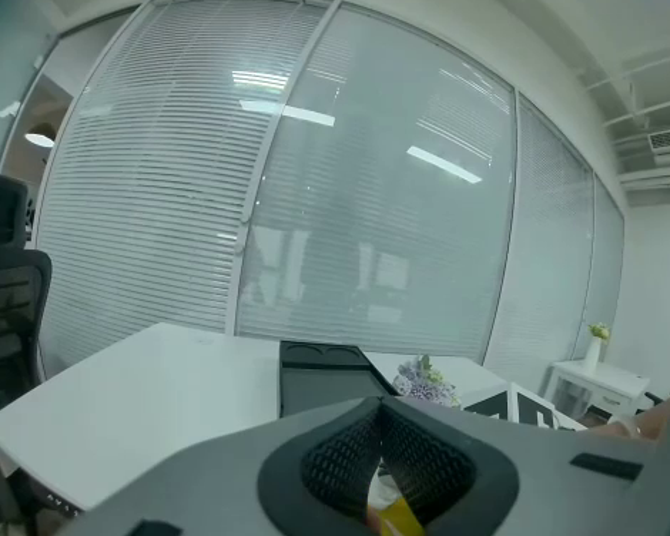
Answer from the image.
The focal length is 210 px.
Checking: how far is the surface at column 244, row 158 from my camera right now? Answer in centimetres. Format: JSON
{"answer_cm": 67.1}
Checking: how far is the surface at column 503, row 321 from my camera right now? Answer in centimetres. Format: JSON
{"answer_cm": 82.5}
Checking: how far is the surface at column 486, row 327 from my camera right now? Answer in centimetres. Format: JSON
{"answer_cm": 80.6}
